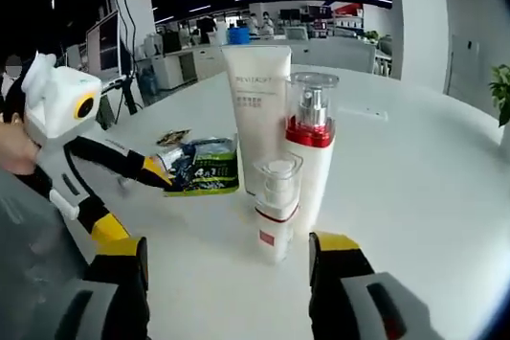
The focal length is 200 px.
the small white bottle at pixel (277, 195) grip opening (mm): 30
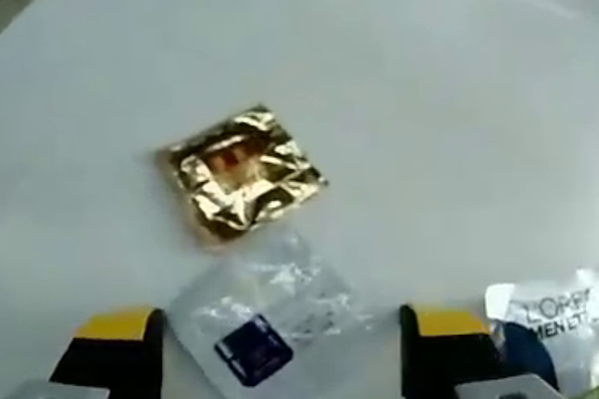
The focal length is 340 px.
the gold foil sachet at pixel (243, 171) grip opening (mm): 61
